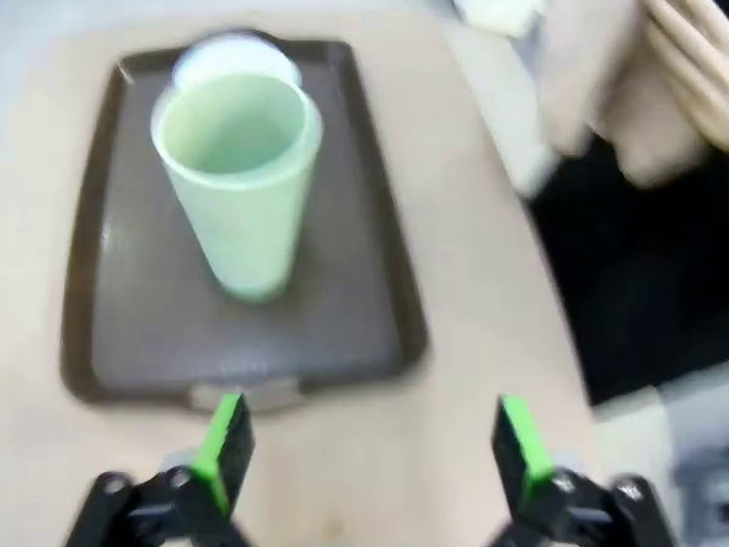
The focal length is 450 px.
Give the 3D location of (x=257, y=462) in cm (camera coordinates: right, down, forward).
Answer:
(-7.9, 13.9, 30.1)

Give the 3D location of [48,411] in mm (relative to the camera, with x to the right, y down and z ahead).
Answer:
(-254, 110, 283)

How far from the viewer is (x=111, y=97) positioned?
1.301 feet

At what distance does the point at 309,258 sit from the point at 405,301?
0.292 ft

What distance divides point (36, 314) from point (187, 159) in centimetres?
20.9

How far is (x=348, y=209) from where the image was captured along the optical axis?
40.5 cm

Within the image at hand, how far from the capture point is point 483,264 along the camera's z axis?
0.409 meters

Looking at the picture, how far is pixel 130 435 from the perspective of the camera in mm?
290

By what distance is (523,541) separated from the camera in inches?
2.88

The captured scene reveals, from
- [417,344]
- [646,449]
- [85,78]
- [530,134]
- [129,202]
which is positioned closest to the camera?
[417,344]

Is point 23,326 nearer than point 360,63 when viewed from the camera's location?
Yes

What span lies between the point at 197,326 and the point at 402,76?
375mm

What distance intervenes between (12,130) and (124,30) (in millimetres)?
205

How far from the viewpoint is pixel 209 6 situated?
1.806 meters

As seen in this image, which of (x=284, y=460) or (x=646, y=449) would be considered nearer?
(x=284, y=460)

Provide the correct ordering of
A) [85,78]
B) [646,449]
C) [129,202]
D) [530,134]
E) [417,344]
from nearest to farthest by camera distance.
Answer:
1. [417,344]
2. [129,202]
3. [85,78]
4. [646,449]
5. [530,134]

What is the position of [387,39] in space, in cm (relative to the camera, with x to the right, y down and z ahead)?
(3.1, -31.0, 53.7)

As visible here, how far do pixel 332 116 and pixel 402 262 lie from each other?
7.56 inches

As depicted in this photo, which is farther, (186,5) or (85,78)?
(186,5)

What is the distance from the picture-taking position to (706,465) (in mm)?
1118

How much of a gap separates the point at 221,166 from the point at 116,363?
17.5 centimetres

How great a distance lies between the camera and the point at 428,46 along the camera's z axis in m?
0.546

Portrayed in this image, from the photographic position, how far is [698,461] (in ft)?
3.810
